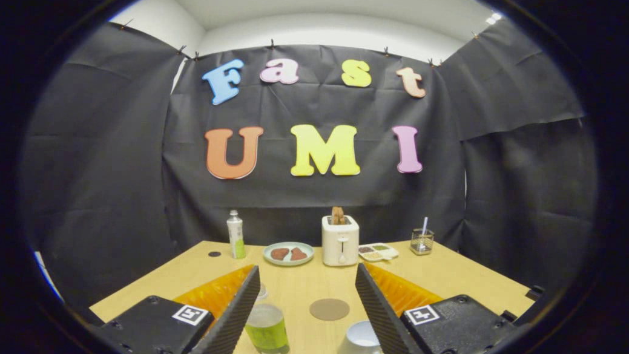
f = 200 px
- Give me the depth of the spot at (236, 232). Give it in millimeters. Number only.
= 659
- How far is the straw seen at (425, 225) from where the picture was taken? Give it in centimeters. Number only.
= 72.6
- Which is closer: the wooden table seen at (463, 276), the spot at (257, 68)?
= wooden table seen at (463, 276)
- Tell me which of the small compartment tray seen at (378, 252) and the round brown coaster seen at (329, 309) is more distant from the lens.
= small compartment tray
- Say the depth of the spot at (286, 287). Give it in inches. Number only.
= 18.3
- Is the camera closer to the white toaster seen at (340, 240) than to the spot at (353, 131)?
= Yes.
